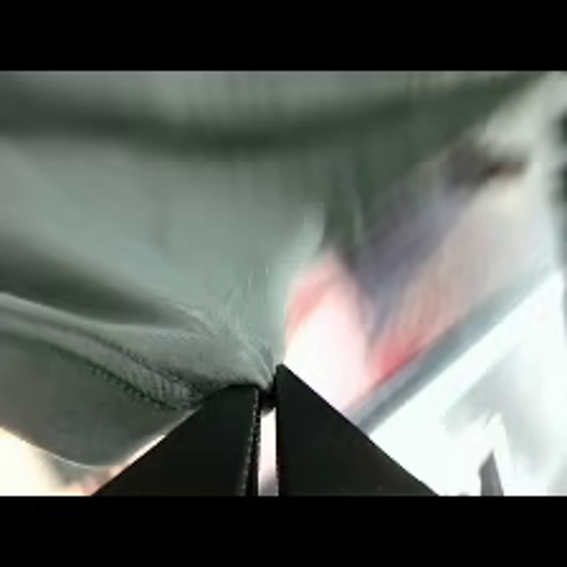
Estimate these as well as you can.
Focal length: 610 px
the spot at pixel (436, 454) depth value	727 mm
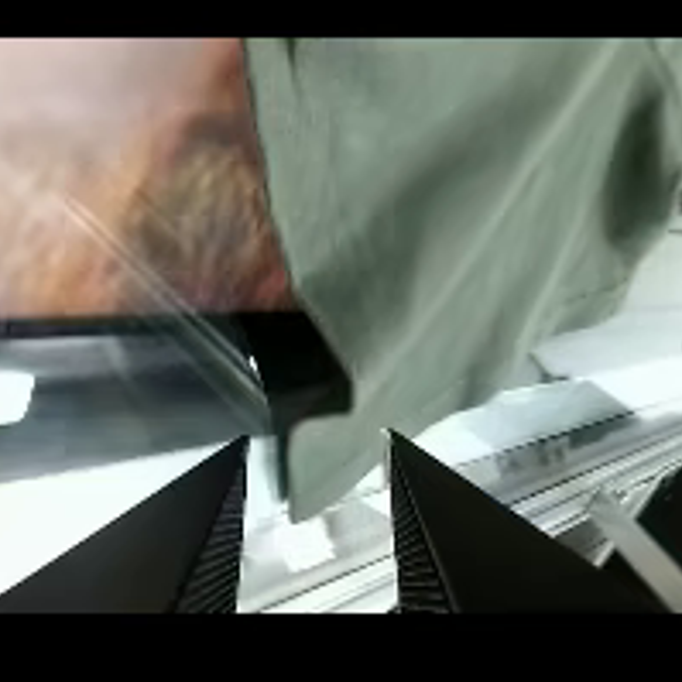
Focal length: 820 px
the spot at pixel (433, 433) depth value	335 mm
